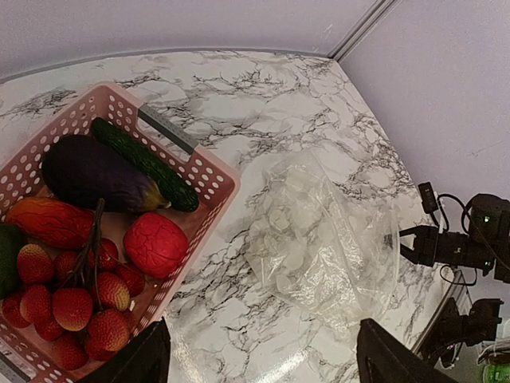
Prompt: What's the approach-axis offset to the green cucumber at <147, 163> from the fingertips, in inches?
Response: 8.5

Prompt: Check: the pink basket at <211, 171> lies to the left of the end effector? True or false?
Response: True.

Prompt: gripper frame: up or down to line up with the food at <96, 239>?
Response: down

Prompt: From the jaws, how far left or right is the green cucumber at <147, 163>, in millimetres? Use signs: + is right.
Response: -131

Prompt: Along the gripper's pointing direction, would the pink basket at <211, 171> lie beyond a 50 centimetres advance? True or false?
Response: False.

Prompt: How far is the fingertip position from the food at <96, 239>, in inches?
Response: 7.3

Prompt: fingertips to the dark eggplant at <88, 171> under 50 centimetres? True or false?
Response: True.

